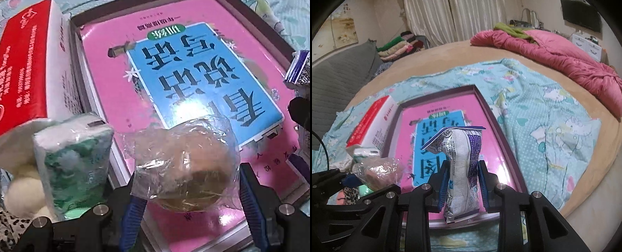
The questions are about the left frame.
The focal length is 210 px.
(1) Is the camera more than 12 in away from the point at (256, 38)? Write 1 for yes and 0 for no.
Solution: 0
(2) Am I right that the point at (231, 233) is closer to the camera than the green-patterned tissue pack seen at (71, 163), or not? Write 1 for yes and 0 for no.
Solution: 0
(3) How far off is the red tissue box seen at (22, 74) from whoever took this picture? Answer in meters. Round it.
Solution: The red tissue box seen at (22, 74) lies at roughly 0.14 m from the camera.
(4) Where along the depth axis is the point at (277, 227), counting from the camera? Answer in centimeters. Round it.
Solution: Looking through the camera, the point at (277, 227) is about 6 cm away.
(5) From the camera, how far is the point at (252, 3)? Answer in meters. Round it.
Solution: The point at (252, 3) lies at roughly 0.27 m from the camera.
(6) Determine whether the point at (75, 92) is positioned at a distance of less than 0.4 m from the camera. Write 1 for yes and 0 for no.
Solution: 1
